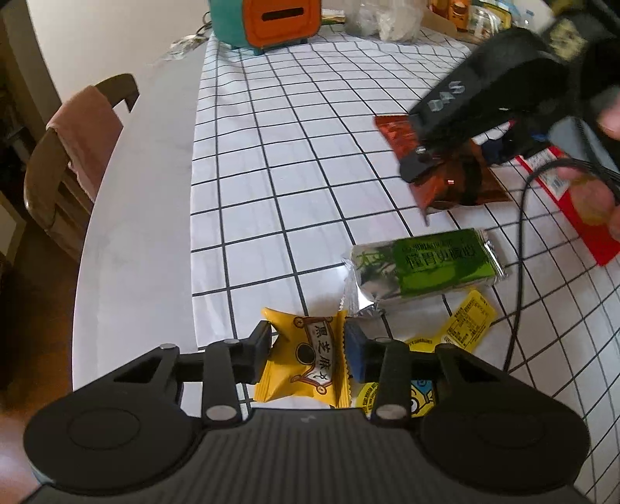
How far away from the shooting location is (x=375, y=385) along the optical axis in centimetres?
14.4

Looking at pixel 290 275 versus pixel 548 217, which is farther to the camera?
pixel 548 217

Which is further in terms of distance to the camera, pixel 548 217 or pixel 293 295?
pixel 548 217

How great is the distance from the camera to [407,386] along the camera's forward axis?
0.227 ft

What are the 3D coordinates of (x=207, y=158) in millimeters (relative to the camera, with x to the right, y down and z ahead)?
(-100, -102, 271)

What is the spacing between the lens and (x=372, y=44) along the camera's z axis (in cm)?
47.4

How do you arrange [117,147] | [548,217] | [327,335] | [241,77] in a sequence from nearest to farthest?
[327,335] → [548,217] → [117,147] → [241,77]

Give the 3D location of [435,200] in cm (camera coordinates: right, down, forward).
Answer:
(8.4, -3.8, 17.5)

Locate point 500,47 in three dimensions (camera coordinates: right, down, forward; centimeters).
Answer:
(7.6, -8.3, 7.0)

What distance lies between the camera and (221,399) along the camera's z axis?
0.065 meters

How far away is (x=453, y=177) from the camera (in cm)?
16.4

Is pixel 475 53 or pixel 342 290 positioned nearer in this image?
pixel 475 53

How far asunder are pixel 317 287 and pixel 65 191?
50.0 centimetres

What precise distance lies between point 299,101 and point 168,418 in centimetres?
36.7

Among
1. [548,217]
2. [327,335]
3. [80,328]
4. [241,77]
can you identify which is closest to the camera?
[327,335]

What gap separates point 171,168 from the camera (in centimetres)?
26.9

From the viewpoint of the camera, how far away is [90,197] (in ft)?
1.508

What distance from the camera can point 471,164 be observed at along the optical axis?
0.164 m

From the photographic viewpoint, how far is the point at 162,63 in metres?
0.493

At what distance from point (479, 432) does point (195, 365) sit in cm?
8.6

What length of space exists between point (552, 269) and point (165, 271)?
13.21 inches

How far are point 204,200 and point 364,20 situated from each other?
1.935ft

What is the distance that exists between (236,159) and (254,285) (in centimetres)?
14.1
